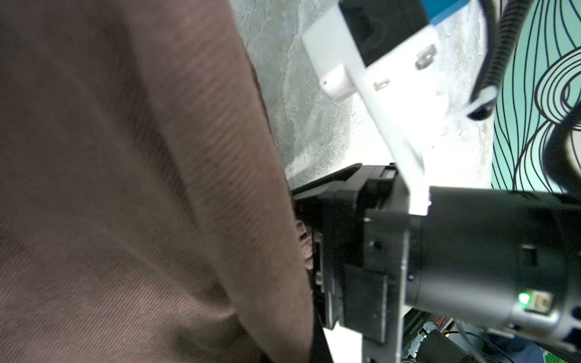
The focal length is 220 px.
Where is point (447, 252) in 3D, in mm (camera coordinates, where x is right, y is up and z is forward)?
(62, -26, 84)

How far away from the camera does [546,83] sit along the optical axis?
0.339 metres

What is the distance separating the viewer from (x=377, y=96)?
3.30 inches

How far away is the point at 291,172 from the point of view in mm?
187

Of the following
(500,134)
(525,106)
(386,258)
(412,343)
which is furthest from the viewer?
(500,134)

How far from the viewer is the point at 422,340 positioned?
13.24 inches

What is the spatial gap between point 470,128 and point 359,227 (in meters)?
0.343

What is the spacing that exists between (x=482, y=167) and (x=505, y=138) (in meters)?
0.107

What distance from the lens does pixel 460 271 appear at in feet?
0.270

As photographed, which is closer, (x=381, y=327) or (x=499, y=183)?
(x=381, y=327)

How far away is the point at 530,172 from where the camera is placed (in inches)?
15.77

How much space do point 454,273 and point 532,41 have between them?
452 millimetres

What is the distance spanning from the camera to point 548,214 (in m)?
0.080

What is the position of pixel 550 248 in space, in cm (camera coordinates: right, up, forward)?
(9.1, -2.2, 7.5)

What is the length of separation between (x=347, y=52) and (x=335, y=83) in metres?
0.011

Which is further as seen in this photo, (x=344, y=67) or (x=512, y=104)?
(x=512, y=104)

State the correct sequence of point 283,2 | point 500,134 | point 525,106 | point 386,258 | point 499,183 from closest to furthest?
point 386,258
point 283,2
point 525,106
point 500,134
point 499,183

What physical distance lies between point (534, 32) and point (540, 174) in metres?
0.223

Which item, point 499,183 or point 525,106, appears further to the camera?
point 499,183

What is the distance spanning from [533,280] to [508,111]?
0.460 metres

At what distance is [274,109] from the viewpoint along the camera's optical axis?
16.8 centimetres

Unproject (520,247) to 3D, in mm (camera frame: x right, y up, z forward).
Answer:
(83, -22, 77)

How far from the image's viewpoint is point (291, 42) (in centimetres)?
16.4
